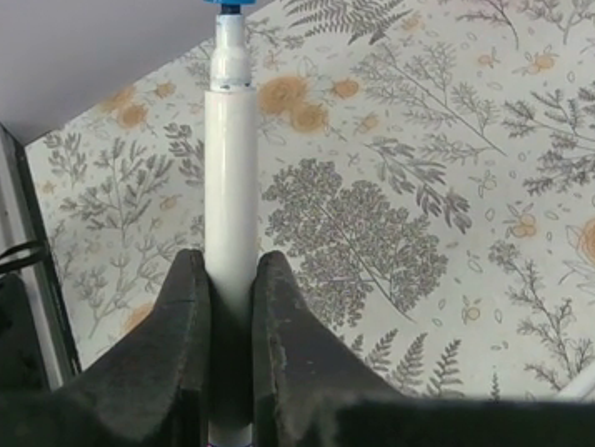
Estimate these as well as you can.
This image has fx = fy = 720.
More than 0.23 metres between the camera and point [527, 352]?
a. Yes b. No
a
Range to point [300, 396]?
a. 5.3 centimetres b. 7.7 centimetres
b
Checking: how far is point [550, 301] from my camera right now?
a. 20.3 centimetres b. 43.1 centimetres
b
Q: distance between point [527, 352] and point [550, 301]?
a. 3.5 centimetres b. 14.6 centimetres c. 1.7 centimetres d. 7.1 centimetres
a
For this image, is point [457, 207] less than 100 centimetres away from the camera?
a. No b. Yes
b
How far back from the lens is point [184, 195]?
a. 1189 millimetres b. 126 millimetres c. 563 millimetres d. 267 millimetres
c
